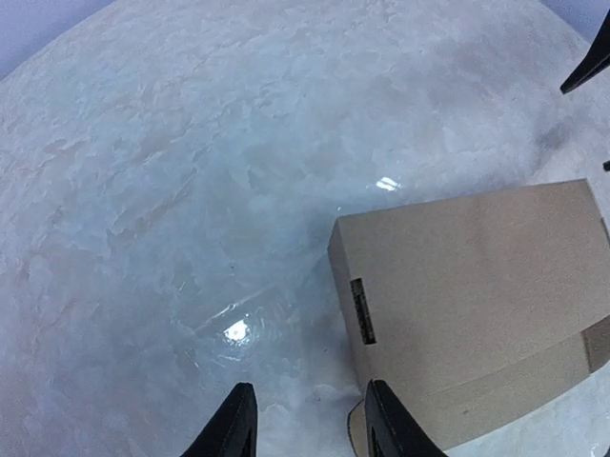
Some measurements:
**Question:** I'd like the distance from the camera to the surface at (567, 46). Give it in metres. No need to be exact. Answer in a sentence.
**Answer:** Seen from the camera, the surface at (567, 46) lies at a depth of 0.31 metres.

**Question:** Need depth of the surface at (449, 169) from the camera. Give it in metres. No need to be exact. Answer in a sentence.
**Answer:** The camera sees the surface at (449, 169) at a depth of 0.23 metres.

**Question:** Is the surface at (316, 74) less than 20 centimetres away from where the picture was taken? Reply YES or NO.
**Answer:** NO

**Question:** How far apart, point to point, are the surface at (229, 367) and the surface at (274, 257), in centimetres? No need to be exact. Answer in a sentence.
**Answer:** The surface at (229, 367) and the surface at (274, 257) are 7 centimetres apart.

